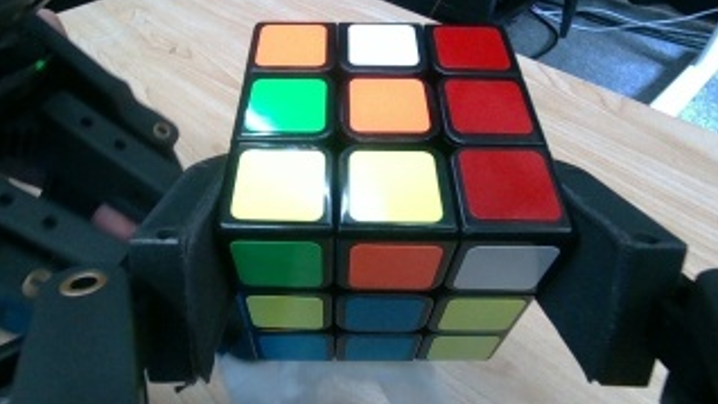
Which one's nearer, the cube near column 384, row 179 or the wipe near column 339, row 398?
cube
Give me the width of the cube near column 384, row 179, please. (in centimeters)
5.1
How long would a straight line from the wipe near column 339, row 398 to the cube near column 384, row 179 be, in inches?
6.2
